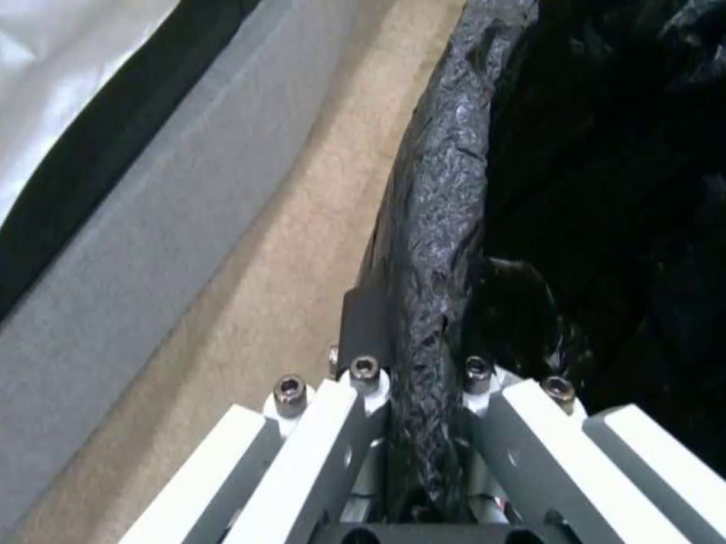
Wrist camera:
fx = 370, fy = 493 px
1. Compare the spot at (78, 224) with the spot at (218, 225): which one is closer to the camera? Tell me briefly.
The closer one is the spot at (78, 224).
2. the depth at the spot at (563, 276), in mm? Tell me briefly.
The depth is 233mm.
3. Depth of the spot at (69, 155) from the viewer, in mm? Tell me briefly.
It's roughly 295mm from the lens.
4. Estimate the camera's range to the spot at (314, 279). (in mm) Tell me briefly.
It's 532mm away.
5. depth check: the spot at (119, 226) beyond the spot at (284, 270)? Return a boolean.
False
6. What is the direct line distance between the spot at (78, 224) and the spot at (119, 226), in mm? Tell me briefly.
It comes to 36mm.
